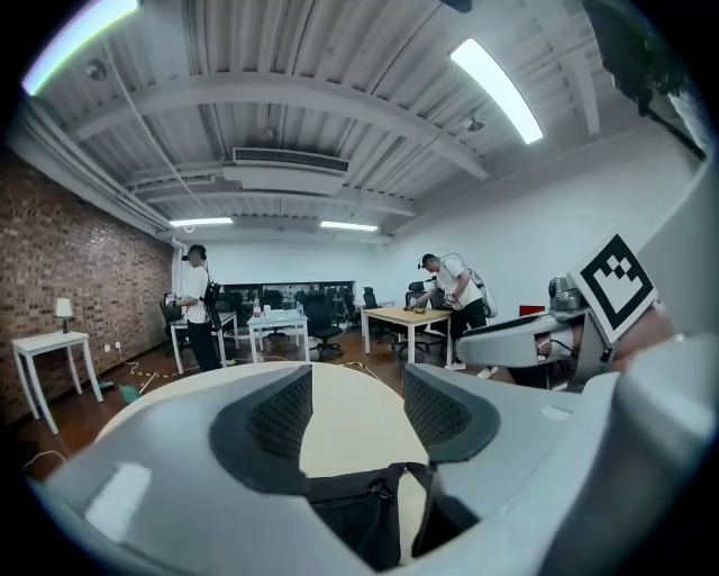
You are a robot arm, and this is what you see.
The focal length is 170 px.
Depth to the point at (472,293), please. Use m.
1.759 m from the camera.

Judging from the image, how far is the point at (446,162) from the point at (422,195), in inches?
I get 41.1 in.

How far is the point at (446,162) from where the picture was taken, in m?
Maybe 2.125 m.

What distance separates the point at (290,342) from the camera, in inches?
I'd say 133.2 in.

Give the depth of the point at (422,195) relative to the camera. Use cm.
I'd estimate 316.8 cm.

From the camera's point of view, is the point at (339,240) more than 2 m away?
Yes.

